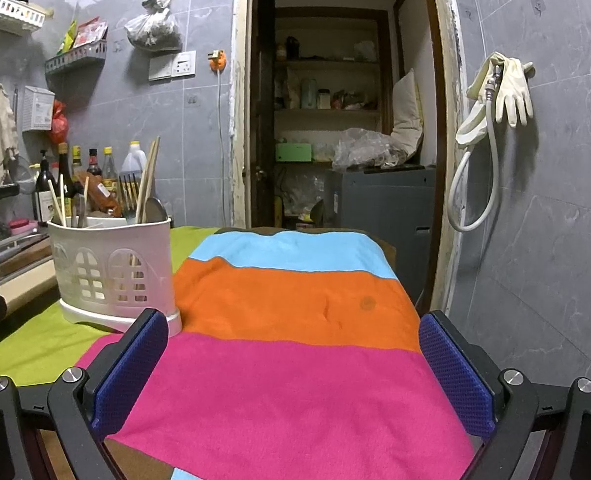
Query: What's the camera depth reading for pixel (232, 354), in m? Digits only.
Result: 0.284
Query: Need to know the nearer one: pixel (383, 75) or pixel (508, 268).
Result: pixel (508, 268)
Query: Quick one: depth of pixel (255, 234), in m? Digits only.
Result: 0.636
